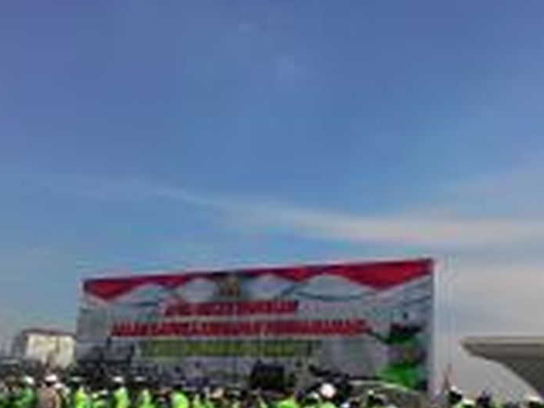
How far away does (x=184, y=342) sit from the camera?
1529 inches

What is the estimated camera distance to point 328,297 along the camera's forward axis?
34995 mm

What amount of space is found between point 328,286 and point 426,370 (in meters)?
5.24

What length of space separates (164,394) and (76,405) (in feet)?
6.83

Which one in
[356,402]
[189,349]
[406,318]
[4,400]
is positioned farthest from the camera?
[189,349]

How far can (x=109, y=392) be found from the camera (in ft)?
69.5

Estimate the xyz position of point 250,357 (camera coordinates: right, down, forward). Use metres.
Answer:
(-0.77, 5.45, 36.68)

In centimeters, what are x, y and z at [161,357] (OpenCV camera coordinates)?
(-419, 585, 3952)

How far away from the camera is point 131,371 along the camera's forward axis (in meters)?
40.3

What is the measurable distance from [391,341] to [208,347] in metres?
8.08

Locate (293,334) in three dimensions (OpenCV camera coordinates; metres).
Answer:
(0.76, 4.51, 35.66)

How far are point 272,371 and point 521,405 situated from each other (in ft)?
69.0

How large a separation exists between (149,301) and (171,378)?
3.33 meters

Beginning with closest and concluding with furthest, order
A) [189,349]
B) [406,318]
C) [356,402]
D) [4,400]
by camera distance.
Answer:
[356,402], [4,400], [406,318], [189,349]

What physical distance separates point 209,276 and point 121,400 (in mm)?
18688

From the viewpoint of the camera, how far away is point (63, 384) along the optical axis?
2328 centimetres

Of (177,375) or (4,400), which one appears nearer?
(4,400)

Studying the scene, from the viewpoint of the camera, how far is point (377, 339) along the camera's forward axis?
1304 inches

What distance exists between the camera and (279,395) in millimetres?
18756

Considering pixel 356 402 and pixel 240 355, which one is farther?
pixel 240 355

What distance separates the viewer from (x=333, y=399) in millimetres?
18439

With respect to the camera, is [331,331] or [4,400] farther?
[331,331]

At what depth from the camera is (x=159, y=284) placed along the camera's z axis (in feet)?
133
